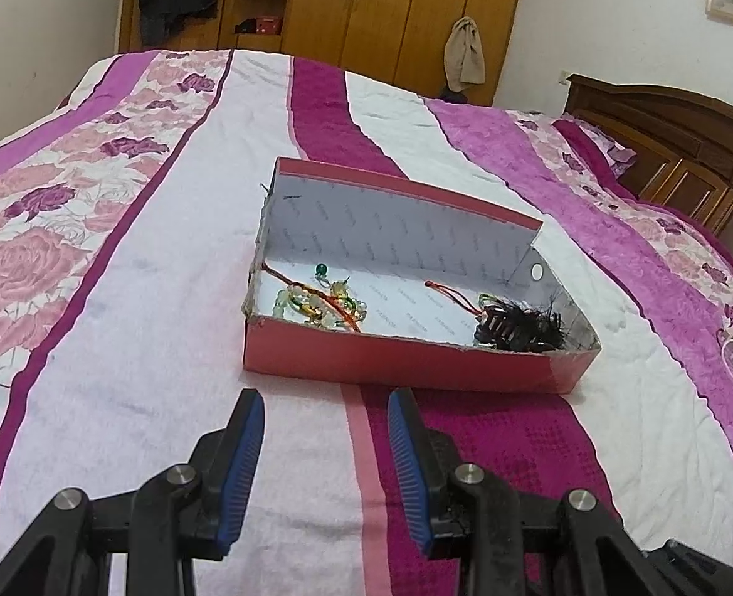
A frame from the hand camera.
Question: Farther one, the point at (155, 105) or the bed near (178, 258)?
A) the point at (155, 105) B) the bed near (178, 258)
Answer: A) the point at (155, 105)

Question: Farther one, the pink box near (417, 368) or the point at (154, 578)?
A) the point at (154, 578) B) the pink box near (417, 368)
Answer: B) the pink box near (417, 368)

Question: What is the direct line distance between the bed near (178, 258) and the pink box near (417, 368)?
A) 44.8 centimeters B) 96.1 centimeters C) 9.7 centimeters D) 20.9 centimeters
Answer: D) 20.9 centimeters

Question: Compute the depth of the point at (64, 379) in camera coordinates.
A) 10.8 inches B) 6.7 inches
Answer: B) 6.7 inches

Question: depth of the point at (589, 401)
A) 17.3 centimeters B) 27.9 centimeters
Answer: B) 27.9 centimeters

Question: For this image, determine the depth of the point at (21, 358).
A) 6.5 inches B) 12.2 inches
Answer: A) 6.5 inches

